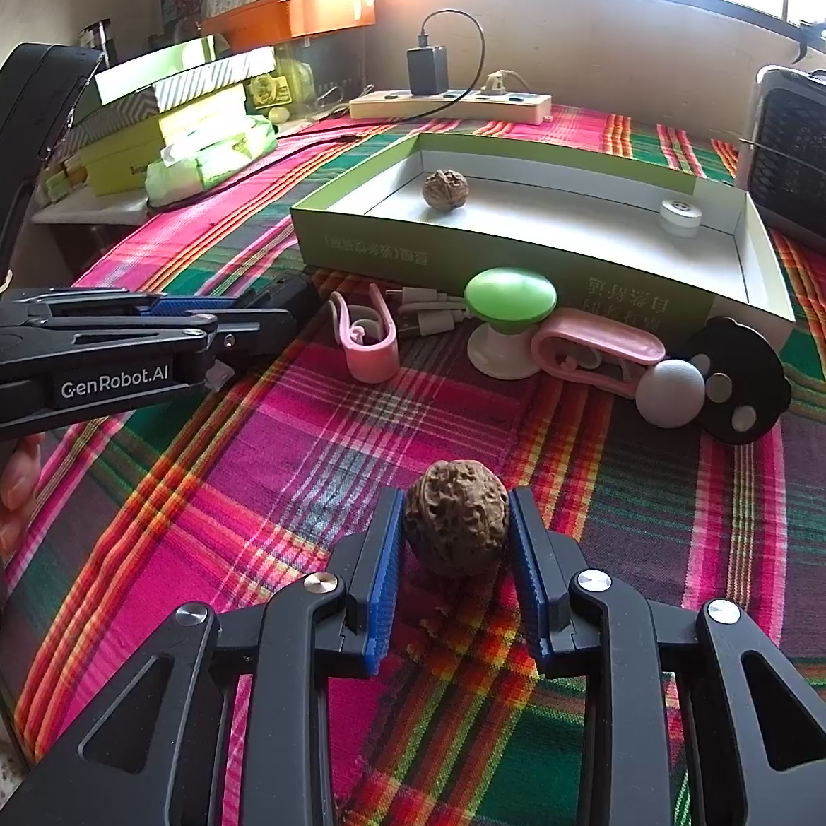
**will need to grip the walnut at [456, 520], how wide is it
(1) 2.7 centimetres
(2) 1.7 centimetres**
1

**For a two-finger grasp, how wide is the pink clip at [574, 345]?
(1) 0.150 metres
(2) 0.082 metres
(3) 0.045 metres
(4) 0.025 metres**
4

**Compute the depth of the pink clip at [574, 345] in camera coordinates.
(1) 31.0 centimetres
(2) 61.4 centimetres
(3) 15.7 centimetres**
3

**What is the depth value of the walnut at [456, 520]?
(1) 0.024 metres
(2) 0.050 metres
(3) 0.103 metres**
3

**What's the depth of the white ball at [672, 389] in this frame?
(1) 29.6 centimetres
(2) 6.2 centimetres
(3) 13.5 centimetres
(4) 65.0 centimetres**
3

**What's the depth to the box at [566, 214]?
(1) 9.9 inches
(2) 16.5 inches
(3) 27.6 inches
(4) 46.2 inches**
1

